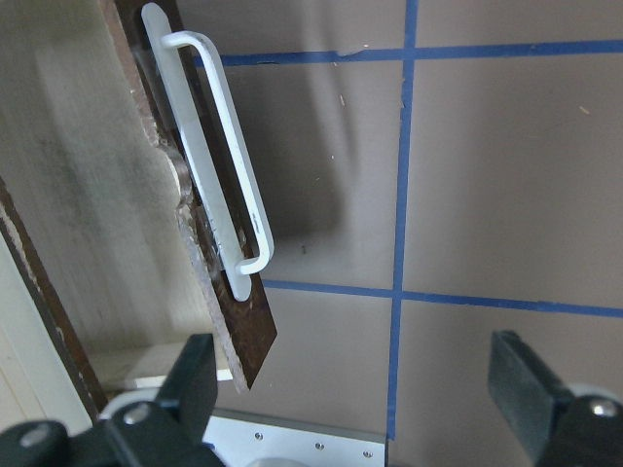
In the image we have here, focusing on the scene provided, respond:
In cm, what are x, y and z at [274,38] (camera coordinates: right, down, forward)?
(-4.1, -17.6, 41.5)

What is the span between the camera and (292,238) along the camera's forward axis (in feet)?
1.595

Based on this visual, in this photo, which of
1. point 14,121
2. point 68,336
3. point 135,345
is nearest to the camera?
point 68,336

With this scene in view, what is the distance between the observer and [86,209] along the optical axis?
36.5 centimetres

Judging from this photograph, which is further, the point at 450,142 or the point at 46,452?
the point at 450,142

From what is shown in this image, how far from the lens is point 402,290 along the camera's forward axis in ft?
1.571

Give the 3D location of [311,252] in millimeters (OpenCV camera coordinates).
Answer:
(-8, 22, 487)

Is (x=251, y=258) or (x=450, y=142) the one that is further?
(x=450, y=142)

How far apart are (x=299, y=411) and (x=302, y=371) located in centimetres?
6.3

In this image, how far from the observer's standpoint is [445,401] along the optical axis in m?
0.516

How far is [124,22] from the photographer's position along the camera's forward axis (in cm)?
24.9

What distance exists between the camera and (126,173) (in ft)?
1.129

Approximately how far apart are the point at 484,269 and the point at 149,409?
40.0 centimetres

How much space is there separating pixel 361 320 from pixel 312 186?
160 millimetres

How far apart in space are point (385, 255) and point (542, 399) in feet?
1.176

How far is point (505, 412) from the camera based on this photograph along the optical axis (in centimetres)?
13.3

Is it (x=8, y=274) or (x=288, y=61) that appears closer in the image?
(x=8, y=274)

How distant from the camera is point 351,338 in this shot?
0.516 m

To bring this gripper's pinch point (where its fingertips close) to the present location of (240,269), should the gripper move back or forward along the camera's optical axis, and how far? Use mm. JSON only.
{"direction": "forward", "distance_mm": 157}

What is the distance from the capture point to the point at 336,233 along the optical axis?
0.472 meters

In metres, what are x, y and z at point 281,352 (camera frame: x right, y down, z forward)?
(-0.045, 0.144, 0.543)

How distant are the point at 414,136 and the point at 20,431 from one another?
0.379m

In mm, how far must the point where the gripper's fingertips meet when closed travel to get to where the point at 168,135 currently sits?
182

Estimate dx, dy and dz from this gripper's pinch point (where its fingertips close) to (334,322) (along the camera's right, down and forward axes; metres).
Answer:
(0.005, 0.063, 0.354)

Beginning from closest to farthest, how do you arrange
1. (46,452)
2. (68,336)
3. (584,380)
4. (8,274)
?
(46,452) < (8,274) < (68,336) < (584,380)

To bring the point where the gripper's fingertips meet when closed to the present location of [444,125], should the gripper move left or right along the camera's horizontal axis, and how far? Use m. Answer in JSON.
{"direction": "right", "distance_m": 0.100}

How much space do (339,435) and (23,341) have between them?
1.257 ft
